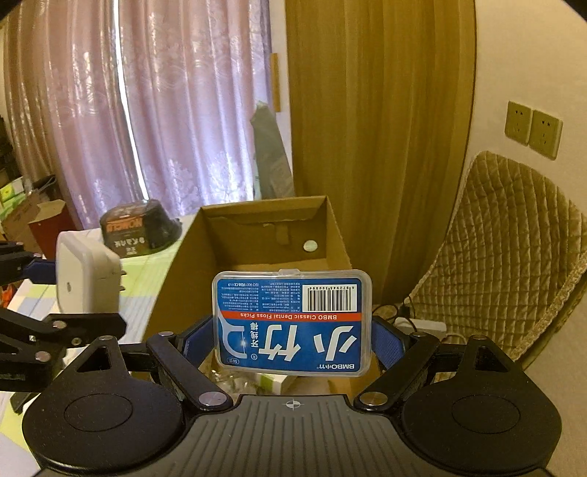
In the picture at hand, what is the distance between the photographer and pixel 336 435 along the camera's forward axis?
0.046m

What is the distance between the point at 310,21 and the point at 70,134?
4.973 ft

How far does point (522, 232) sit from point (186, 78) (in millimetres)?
1492

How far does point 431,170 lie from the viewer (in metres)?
0.662

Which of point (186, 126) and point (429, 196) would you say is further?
point (186, 126)

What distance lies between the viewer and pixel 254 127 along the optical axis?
374mm

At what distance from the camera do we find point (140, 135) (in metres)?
1.238

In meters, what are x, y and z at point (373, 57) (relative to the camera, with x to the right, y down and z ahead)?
(0.180, -0.436, 0.476)

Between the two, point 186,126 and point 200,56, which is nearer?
point 200,56

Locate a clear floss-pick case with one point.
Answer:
(292, 326)

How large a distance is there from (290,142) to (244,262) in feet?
1.019

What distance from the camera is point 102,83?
98.3 centimetres

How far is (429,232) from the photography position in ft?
2.603

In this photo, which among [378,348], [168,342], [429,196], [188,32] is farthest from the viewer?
[188,32]

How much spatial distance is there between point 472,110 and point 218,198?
1339 mm

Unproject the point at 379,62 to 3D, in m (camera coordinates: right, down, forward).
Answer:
(0.194, -0.429, 0.484)

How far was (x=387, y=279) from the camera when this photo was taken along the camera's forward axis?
2.934 ft

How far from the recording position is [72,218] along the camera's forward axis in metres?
0.512
